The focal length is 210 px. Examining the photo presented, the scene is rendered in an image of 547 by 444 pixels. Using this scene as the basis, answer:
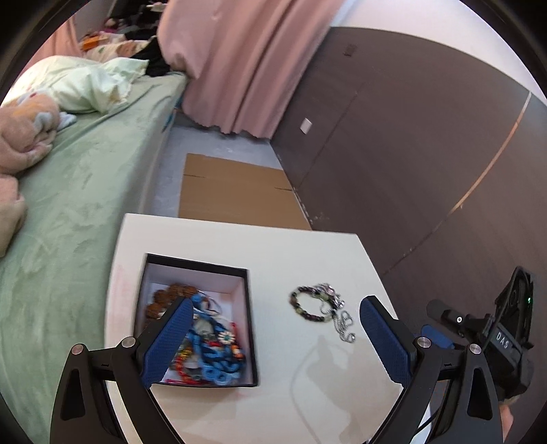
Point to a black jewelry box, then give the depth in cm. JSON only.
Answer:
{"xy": [248, 329], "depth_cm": 17.5}

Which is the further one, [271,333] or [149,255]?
[271,333]

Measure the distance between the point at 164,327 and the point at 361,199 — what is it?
90.2 centimetres

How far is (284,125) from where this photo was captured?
1.49 metres

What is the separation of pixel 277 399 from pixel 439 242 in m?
0.66

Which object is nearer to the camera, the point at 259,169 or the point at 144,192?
the point at 144,192

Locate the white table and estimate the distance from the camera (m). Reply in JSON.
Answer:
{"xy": [239, 246], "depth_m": 0.303}

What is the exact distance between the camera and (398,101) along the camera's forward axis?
25.02 inches

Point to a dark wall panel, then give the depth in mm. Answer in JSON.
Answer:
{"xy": [409, 154], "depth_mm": 627}

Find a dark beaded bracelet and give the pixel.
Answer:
(305, 304)

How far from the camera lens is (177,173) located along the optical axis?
1.02m

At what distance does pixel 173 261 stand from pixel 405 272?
731 mm

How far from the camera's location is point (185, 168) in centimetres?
106.6

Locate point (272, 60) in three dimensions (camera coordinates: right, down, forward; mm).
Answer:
(-20, -1204, 1054)

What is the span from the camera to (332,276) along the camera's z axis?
0.34m

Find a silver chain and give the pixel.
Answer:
[342,323]

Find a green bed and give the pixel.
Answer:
[74, 191]

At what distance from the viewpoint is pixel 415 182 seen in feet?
2.02

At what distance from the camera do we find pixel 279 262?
314mm

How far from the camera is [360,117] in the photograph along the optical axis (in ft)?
2.73

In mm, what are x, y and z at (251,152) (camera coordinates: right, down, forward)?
(-180, -635, 1474)

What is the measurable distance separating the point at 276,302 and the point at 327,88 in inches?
51.75

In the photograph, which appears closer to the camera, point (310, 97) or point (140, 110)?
point (140, 110)
